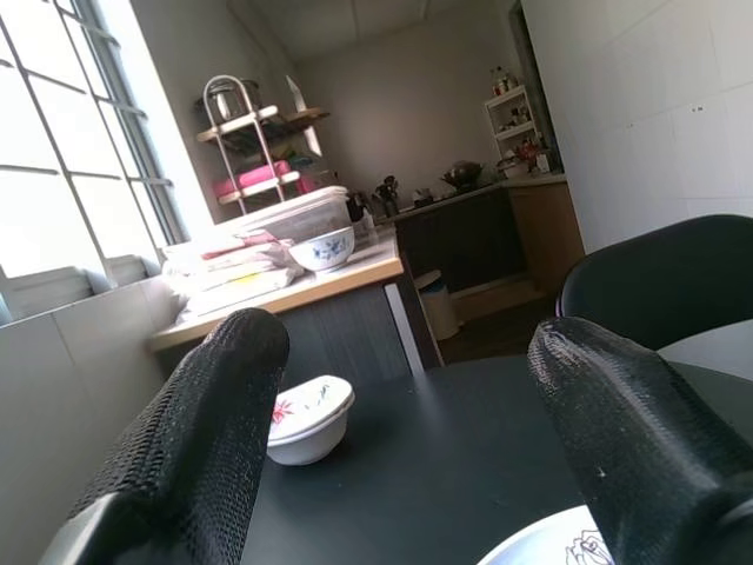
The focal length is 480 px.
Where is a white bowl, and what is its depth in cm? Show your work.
Location: (325, 252)
Edges: (298, 263), (354, 243)
Span in pixels = sqrt((354 - 298)^2 + (263 - 243)^2) = 59 px
True span ≈ 10.4 cm
Distance from the camera = focal length * true span / span in pixels = 480 * 10.4 / 59 = 84.6 cm
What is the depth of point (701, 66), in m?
0.990
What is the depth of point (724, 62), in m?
0.928
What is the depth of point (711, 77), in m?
0.974
